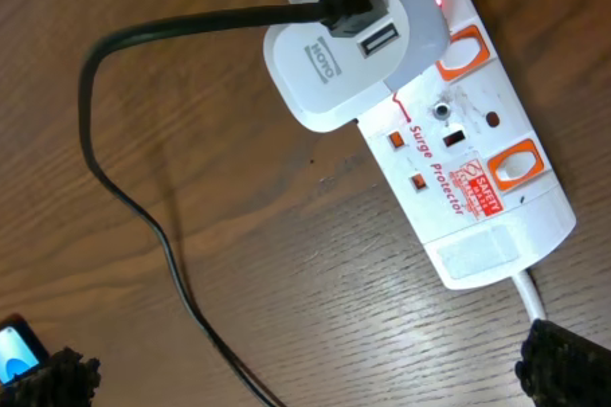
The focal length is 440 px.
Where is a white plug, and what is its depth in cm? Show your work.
Position in the image: (337, 74)
Opposite edges: (265, 53), (442, 53)
Size in the image = 442 - 265 = 177 px
True size ≈ 6.8 cm
Distance = focal length · true size / size in the image = 440 · 6.8 / 177 = 16.9 cm
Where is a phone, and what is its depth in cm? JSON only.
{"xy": [12, 351], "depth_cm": 38.6}
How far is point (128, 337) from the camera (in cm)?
34.3
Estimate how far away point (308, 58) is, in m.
0.17
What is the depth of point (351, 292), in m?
0.26
